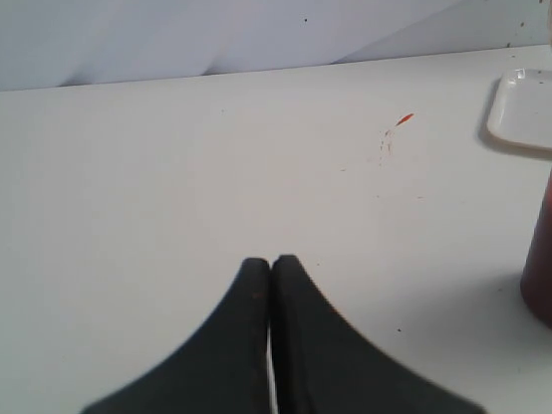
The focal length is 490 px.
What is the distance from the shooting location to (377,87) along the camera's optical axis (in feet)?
1.864

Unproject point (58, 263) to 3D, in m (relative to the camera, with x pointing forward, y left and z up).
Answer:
(0.380, 0.168, -0.043)

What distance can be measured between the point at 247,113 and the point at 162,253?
0.224 meters

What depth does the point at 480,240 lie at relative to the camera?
36.1 centimetres

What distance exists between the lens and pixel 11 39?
23.54 inches

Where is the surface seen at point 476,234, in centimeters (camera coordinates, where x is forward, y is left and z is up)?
(36.7, -14.7, -2.0)

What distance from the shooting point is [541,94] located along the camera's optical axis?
0.524m

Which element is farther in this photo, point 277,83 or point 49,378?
point 277,83

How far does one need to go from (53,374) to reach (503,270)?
0.296m

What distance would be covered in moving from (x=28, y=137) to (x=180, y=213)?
25.0 centimetres

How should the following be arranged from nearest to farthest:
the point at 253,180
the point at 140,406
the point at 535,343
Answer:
the point at 140,406, the point at 535,343, the point at 253,180

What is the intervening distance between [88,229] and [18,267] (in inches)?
2.28

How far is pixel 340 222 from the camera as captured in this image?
389 millimetres

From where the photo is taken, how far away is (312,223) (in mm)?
391

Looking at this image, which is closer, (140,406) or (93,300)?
(140,406)

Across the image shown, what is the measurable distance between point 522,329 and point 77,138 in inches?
18.02

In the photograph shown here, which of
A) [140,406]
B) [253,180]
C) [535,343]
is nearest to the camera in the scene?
[140,406]

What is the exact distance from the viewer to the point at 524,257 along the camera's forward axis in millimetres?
346

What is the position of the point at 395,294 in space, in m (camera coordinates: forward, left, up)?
(0.329, -0.078, -0.057)

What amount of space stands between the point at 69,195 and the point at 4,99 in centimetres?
28.0

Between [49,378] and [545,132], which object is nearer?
[49,378]

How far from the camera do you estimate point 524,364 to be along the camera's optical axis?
28.4 centimetres

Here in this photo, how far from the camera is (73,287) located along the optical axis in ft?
1.177
